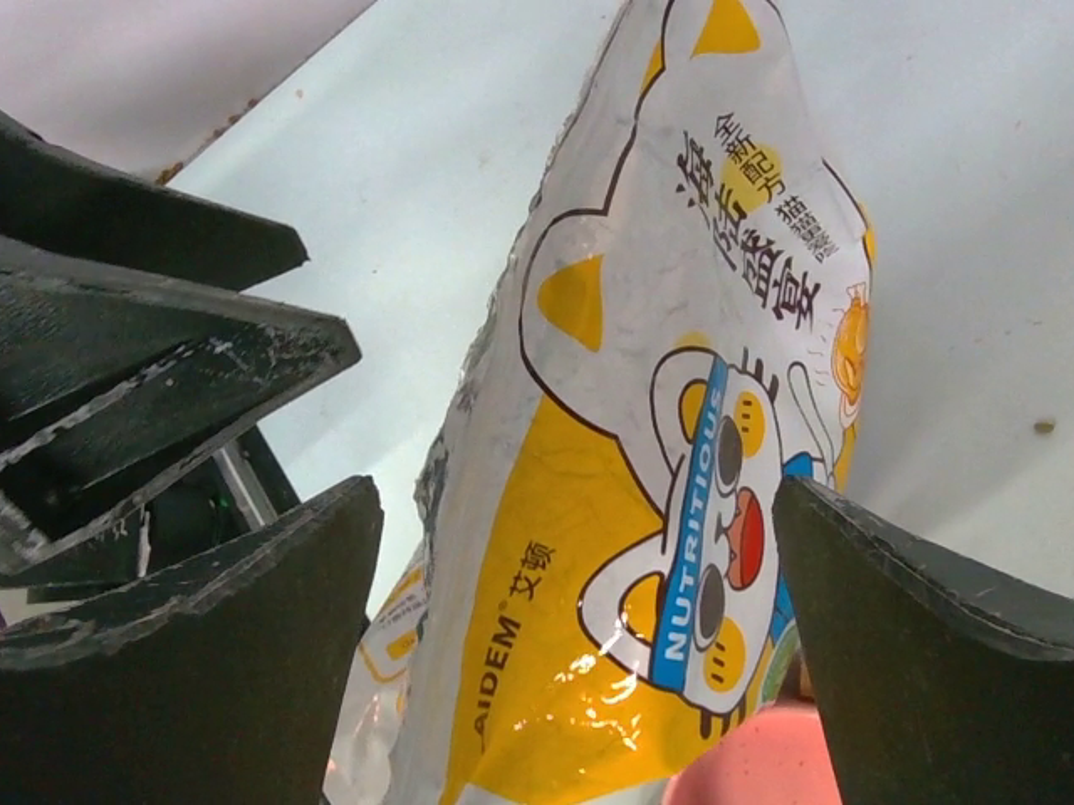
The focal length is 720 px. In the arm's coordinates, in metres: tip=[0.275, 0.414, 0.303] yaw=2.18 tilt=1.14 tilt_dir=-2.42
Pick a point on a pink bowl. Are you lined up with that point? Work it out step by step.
Pink bowl: at (767, 767)
Where the gripper would land if lowered vertically: (616, 509)
Offset right in the picture ≈ 0.035 m
Offset up in the picture ≈ -0.110 m
Picture right, in the arm's axes = (cos(yaw), sin(yaw)) = (cos(2.18), sin(2.18)) = (-0.572, 0.820)
Picture up, in the arm's axes = (-sin(yaw), cos(yaw)) = (-0.820, -0.572)
Move = offset right · picture right + offset up · picture up = 0.035 · (-0.572, 0.820) + (-0.110) · (-0.820, -0.572) = (0.070, 0.092) m
Goal = tip + move = (0.275, 0.414) + (0.070, 0.092) = (0.345, 0.506) m
Distance to move = √(0.070² + 0.092²) = 0.116 m
Lined up (within 0.02 m)? 0.116 ≥ 0.02, so no
